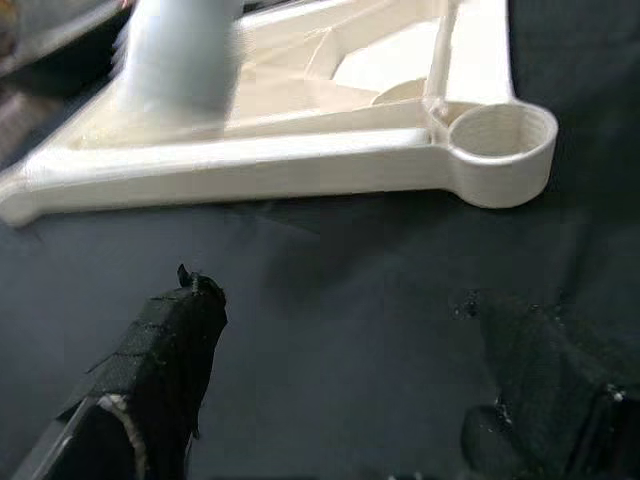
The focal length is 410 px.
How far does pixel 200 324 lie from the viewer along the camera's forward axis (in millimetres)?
88

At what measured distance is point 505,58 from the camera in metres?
0.26

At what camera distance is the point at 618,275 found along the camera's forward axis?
0.536ft

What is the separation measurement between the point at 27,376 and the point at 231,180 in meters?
0.17

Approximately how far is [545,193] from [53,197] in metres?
0.40

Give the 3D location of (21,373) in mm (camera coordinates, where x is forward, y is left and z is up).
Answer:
(245, 183, -81)

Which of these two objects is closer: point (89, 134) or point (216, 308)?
point (216, 308)

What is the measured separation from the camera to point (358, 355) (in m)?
0.18

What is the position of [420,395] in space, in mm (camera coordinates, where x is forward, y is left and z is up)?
(158, -37, -60)

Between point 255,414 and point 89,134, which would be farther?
point 89,134

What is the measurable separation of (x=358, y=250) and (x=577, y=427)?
16.2 cm

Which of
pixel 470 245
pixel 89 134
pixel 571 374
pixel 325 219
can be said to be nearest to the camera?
pixel 571 374

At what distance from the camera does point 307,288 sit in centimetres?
21.6

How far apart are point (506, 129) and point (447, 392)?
5.46 inches

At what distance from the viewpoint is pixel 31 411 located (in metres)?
0.22

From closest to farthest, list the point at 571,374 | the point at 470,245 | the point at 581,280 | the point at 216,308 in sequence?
the point at 571,374
the point at 216,308
the point at 581,280
the point at 470,245

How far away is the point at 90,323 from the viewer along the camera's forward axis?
0.841 feet

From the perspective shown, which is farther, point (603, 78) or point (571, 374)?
point (603, 78)

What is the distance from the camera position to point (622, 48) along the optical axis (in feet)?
0.89

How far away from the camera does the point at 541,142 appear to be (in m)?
0.20

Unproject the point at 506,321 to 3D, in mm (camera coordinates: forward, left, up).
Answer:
(87, -39, -17)

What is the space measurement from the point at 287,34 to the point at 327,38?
6.5cm

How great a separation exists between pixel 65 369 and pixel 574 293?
266 mm
